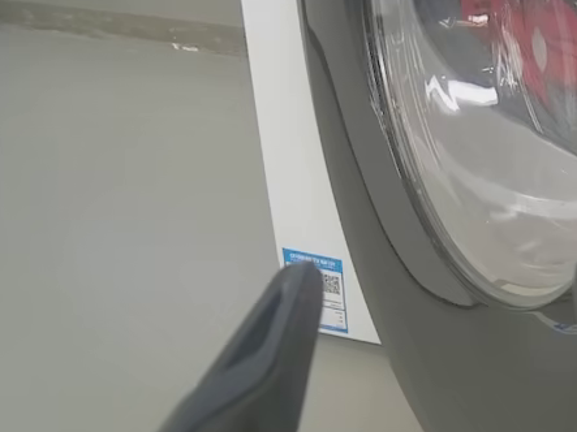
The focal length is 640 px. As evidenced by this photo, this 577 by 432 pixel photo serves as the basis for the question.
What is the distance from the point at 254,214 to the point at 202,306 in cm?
17.4

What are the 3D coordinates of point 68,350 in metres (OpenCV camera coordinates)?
(-0.237, 0.148, 0.799)

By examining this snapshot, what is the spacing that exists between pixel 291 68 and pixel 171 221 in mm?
475

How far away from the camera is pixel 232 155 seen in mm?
1089

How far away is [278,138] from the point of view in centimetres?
58.3

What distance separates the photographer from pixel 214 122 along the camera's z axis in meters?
1.19

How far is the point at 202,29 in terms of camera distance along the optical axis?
1386 millimetres

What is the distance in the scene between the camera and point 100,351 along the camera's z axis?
2.593 ft

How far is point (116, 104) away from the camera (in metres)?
1.29

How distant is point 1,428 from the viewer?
0.72 metres

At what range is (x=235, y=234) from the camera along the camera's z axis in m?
0.92

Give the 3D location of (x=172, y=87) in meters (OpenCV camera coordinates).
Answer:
(-0.220, -0.252, 1.325)

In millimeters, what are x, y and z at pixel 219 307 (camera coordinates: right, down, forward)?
(-77, 108, 810)

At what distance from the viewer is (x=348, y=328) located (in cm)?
70.7

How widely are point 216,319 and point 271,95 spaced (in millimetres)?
331
